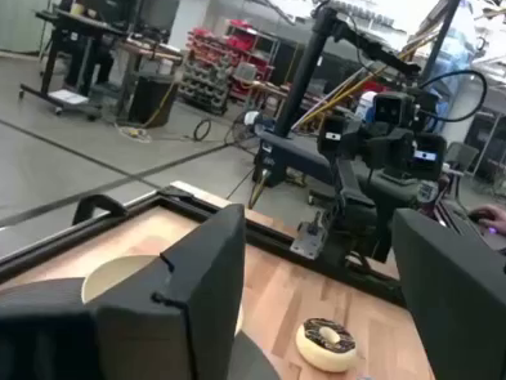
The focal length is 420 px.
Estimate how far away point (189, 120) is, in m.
4.32
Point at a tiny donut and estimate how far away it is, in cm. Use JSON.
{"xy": [325, 342], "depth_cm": 48.2}
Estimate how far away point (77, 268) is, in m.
0.48
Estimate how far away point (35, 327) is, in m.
0.03
